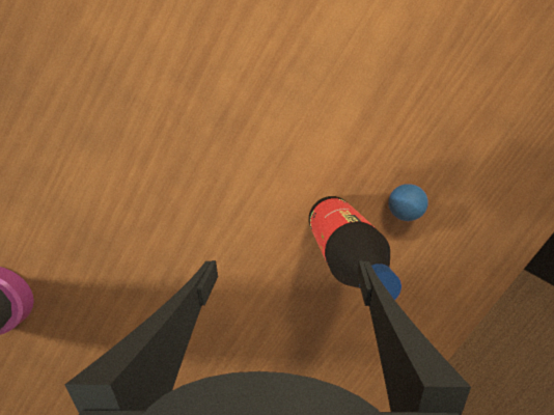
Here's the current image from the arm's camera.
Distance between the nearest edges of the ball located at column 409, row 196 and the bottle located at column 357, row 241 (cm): 4.6
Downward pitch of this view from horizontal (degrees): 74
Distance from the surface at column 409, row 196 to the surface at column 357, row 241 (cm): 13.6
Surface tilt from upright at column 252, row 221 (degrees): 90
